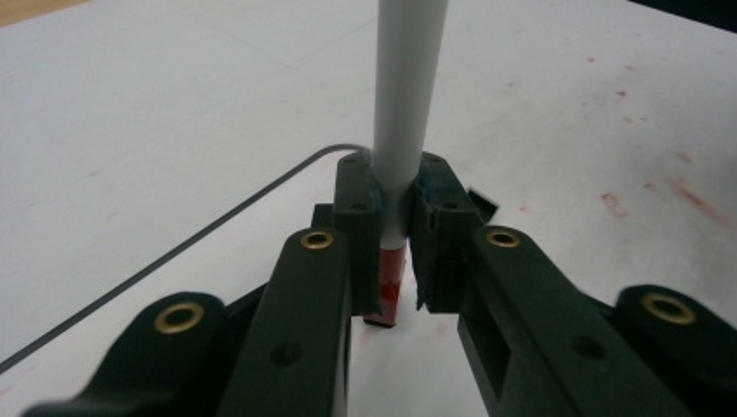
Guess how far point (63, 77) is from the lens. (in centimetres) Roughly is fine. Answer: Around 21 centimetres
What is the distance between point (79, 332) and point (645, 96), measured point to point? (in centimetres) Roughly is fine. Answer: Around 32 centimetres
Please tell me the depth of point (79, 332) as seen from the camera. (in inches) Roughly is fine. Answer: Around 5 inches
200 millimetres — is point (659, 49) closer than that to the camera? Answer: No
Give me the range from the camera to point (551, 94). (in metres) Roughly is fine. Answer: Around 0.23 metres
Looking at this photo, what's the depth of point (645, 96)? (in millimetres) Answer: Around 240 millimetres
